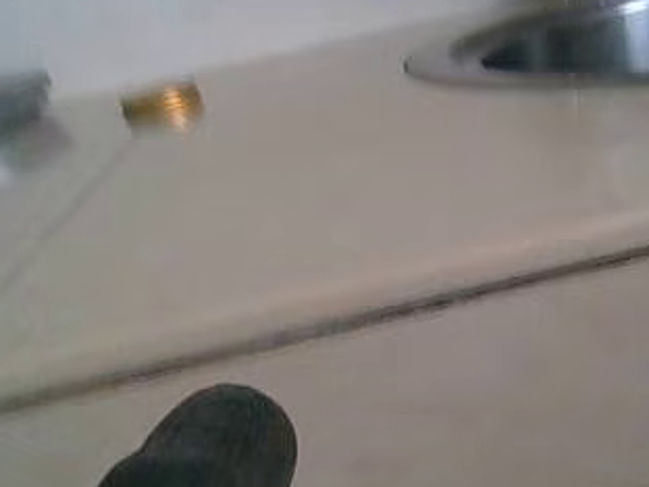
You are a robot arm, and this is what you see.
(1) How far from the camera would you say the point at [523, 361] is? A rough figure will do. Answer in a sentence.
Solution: The range from the camera to the point at [523, 361] is 0.21 m.
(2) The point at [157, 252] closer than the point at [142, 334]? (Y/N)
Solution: N
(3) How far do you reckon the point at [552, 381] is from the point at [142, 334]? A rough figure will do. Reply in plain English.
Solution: Straight-line distance, the point at [552, 381] to the point at [142, 334]: 0.10 m.
